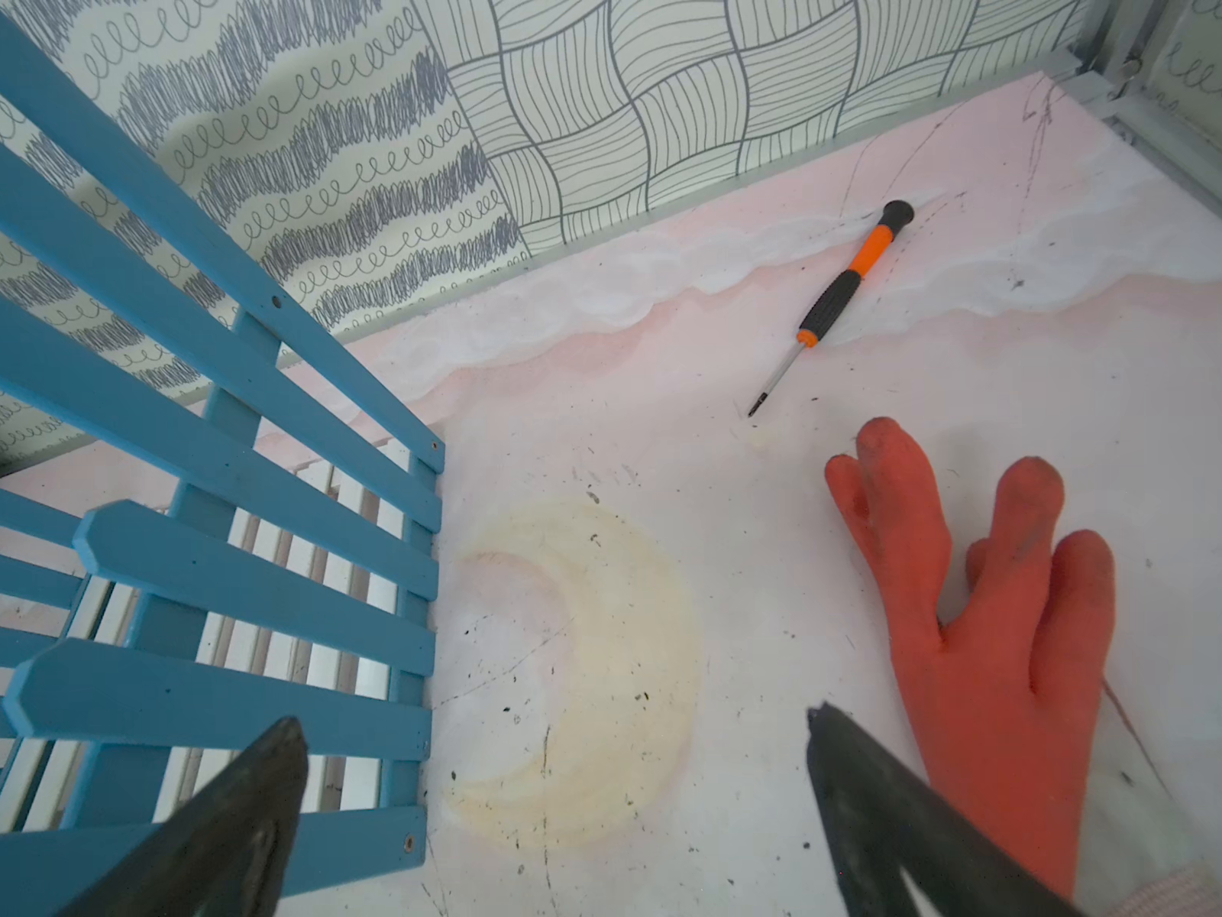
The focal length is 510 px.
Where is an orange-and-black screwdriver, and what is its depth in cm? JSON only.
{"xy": [896, 218], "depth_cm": 28.2}
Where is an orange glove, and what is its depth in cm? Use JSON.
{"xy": [997, 676], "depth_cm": 16.7}
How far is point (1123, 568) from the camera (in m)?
0.19
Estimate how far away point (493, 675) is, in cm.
25.7
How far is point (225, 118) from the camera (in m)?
0.32
